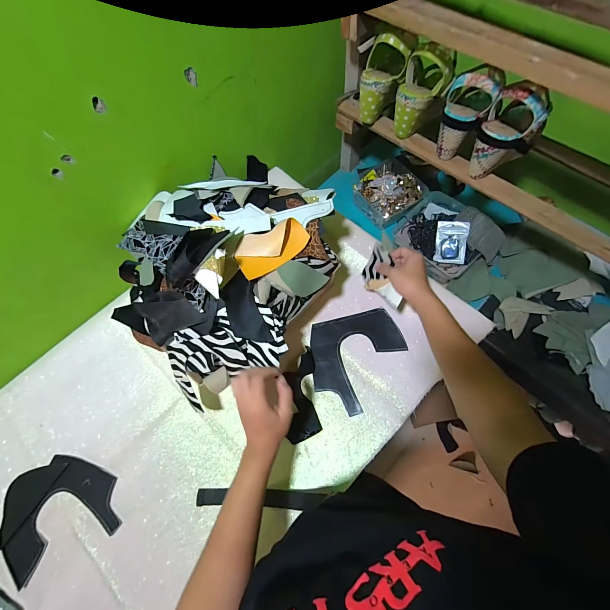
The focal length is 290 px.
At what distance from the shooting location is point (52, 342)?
2.017ft

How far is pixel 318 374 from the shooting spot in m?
0.559

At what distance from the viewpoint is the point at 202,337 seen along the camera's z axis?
0.451m

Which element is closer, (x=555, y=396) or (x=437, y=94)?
(x=437, y=94)

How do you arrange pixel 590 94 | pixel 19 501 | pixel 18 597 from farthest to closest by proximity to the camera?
pixel 19 501 > pixel 18 597 > pixel 590 94

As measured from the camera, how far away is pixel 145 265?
1.534 feet

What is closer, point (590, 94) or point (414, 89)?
point (590, 94)

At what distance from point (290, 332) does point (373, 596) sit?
43.1 cm

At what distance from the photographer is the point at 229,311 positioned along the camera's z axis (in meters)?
0.443

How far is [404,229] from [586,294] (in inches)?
16.85

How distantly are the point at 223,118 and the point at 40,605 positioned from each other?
0.867m

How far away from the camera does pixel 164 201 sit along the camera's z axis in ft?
1.646

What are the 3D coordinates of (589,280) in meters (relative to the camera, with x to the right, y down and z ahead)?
(0.657, -0.057, 0.677)

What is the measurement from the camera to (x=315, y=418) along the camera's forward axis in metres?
0.534

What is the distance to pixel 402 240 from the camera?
0.743m

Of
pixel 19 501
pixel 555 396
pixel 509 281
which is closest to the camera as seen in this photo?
pixel 19 501

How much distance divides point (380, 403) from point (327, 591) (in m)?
0.360

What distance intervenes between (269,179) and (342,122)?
0.212 m

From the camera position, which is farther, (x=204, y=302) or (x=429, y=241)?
(x=429, y=241)

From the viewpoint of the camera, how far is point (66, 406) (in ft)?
1.878

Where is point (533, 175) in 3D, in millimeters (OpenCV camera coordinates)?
(640, -363, 820)

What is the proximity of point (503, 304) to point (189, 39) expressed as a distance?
790 millimetres

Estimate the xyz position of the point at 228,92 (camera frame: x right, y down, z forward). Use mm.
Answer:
(-139, -389, 537)
